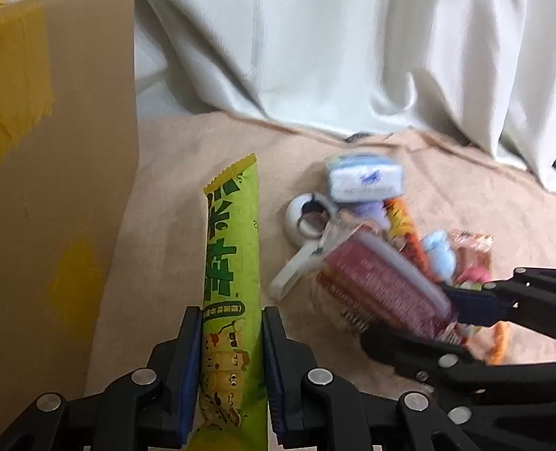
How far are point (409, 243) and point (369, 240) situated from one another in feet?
0.191

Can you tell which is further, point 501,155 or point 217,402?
point 501,155

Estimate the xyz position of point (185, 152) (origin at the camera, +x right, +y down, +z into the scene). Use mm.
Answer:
(-81, -65, 270)

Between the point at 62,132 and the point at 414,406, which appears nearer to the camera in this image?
the point at 414,406

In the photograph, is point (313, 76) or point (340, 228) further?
point (313, 76)

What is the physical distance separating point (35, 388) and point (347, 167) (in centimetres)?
21.4

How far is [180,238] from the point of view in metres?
0.202

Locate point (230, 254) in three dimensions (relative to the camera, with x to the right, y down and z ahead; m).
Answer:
(-0.018, 0.011, 0.121)

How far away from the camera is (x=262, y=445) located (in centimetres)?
8.3

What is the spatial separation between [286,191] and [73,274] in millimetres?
169

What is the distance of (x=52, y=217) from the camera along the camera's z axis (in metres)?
0.097

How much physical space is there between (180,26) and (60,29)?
0.618 ft

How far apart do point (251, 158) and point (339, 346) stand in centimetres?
11.2

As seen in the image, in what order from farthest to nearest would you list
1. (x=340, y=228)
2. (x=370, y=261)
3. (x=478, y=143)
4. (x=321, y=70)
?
(x=478, y=143) > (x=321, y=70) > (x=340, y=228) > (x=370, y=261)

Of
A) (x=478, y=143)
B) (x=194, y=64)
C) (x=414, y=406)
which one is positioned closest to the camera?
(x=414, y=406)

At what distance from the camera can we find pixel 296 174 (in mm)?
268

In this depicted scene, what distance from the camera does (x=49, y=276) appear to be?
3.77 inches

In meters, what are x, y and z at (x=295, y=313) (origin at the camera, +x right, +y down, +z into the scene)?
(0.011, 0.050, 0.179)

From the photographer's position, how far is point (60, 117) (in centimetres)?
9.2

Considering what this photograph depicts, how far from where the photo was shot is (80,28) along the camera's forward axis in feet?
0.301

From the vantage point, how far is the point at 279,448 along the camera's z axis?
126 mm

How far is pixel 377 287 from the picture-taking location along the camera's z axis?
0.479 ft

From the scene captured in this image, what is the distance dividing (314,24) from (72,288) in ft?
1.030
